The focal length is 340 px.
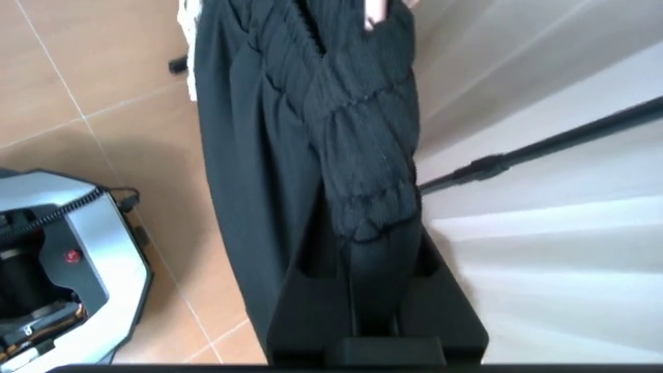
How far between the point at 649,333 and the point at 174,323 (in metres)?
1.255

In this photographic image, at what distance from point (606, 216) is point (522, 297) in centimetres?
47.6

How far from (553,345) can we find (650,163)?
735 millimetres

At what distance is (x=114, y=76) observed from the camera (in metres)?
1.073

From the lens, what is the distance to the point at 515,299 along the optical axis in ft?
3.467

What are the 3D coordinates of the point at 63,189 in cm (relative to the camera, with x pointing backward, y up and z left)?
(-80.4, -0.3, 65.1)

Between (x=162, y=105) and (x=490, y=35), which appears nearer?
(x=490, y=35)

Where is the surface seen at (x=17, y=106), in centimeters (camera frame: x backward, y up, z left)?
(-100.9, 25.2, 96.3)

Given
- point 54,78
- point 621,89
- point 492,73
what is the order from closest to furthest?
point 621,89 → point 492,73 → point 54,78

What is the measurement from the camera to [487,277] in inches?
43.44

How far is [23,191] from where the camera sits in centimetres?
79.9

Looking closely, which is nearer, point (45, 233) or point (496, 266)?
point (45, 233)

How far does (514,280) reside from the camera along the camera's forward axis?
1009 mm

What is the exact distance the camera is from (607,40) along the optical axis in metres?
0.476

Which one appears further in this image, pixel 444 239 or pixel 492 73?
pixel 444 239

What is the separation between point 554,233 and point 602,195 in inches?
6.93

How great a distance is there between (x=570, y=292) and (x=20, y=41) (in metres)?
1.749

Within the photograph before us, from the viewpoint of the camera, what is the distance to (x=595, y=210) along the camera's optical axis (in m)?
0.657

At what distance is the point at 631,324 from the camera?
74.3 centimetres

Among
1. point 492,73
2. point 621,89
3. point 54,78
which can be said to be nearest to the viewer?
point 621,89

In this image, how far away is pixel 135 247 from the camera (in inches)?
31.91

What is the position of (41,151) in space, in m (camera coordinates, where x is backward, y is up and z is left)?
(-1.013, 0.112, 0.888)

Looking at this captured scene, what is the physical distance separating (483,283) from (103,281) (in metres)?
1.126
